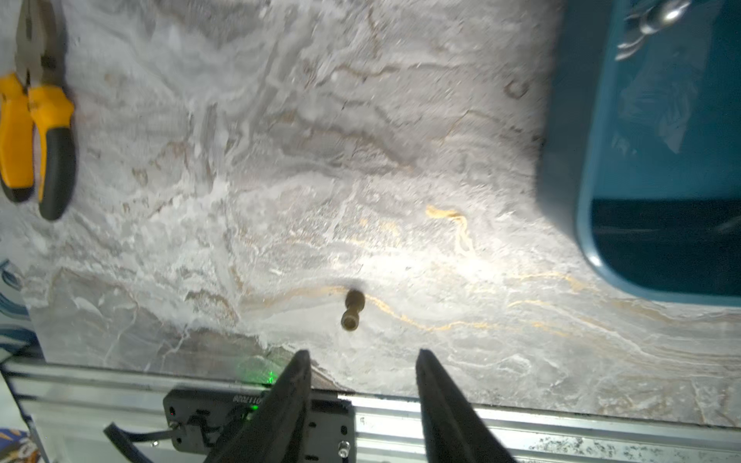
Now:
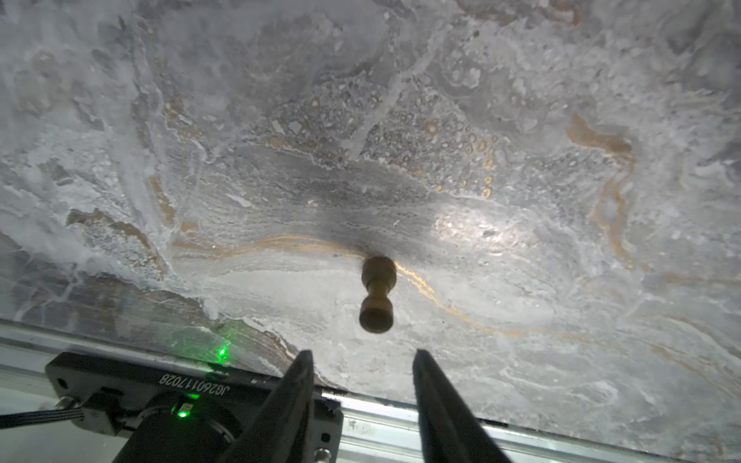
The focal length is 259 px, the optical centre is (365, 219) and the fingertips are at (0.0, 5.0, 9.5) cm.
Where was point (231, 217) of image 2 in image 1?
[272, 281]
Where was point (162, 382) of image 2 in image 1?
[234, 401]
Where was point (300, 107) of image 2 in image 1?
[301, 222]
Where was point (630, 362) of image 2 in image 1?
[525, 337]
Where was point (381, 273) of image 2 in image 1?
[354, 299]
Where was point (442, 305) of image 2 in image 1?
[396, 316]
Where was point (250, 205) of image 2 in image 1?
[281, 273]
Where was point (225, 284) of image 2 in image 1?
[270, 323]
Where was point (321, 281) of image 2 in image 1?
[324, 311]
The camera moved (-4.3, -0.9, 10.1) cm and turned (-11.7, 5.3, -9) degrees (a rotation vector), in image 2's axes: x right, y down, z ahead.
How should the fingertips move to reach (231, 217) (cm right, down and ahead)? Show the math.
Match in image 1: (272, 281)
Lens distortion: small
Corrected for the turn = (272, 281) rotated by (11.7, -5.3, 9) degrees = (242, 211)
Disparity in x = 242 − 231 = 11 px
Pixels from centre = 242 − 365 = -123 px
Depth = (focal length × move right − pixels from centre × move ahead) ÷ disparity = (259 × (-4.3) − (-123) × 10.1) ÷ 11 = (-1113.7 − (-1242.3)) ÷ 11 = 128.6 ÷ 11 = 11.7 cm
Right of the camera = (x − centre x) × depth ÷ focal length = (231 − 365) × 11.7 ÷ 259 = -6.1 cm
Down from the camera = (y − centre y) × depth ÷ focal length = (217 − 219) × 11.7 ÷ 259 = -0.1 cm
Offset = (right, down, depth) − fingertips = (-6.1, -0.1, 11.7) − (0.0, 5.0, 9.5) = (-6.1, -5.1, 2.2) cm
If I closed now, would that point be between the fingertips? no
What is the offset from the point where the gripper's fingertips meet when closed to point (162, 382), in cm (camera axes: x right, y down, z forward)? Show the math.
Match in image 1: (234, 401)
Lens distortion: small, but non-square pixels can throw off triangulation
Depth ≈ 16.8 cm
Right of the camera ≈ -13.1 cm
Down from the camera ≈ 10.0 cm
Offset = (right, down, depth) − fingertips = (-13.1, 10.0, 16.8) − (0.0, 5.0, 9.5) = (-13.1, 5.0, 7.3) cm
If I closed now, would that point be between the fingertips? no
